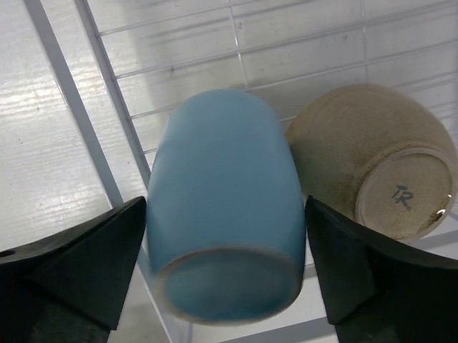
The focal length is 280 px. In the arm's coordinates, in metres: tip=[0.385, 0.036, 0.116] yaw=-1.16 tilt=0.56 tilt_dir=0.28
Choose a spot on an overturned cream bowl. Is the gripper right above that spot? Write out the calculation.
Overturned cream bowl: pixel (372, 165)
Where the gripper would land: (224, 204)
Offset right in the picture ≈ 0.077 m
Offset up in the picture ≈ 0.021 m
Picture right, in the arm's axes = (cos(yaw), sin(yaw)) = (cos(-1.16), sin(-1.16)) = (0.399, -0.917)
Picture up, in the arm's axes = (-sin(yaw), cos(yaw)) = (0.917, 0.399)
Move = offset right × picture right + offset up × picture up = 0.077 × (0.399, -0.917) + 0.021 × (0.917, 0.399) = (0.050, -0.062) m
Target = tip + move = (0.385, 0.036) + (0.050, -0.062) = (0.435, -0.026) m
Distance to move = √(0.050² + (-0.062)²) = 0.080 m
Lined up (within 0.02 m)? 0.080 ≥ 0.02, so no
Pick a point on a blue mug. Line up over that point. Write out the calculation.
Blue mug: pixel (225, 200)
Where the gripper would land: (224, 204)
Offset right in the picture ≈ 0.000 m
Offset up in the picture ≈ 0.017 m
Picture right, in the arm's axes = (cos(yaw), sin(yaw)) = (cos(-1.16), sin(-1.16)) = (0.399, -0.917)
Picture up, in the arm's axes = (-sin(yaw), cos(yaw)) = (0.917, 0.399)
Move = offset right × picture right + offset up × picture up = 0.000 × (0.399, -0.917) + 0.017 × (0.917, 0.399) = (0.016, 0.007) m
Target = tip + move = (0.385, 0.036) + (0.016, 0.007) = (0.401, 0.043) m
Distance to move = √(0.016² + 0.007²) = 0.017 m
Already lined up (within 0.02 m)? 0.017 < 0.02, so yes
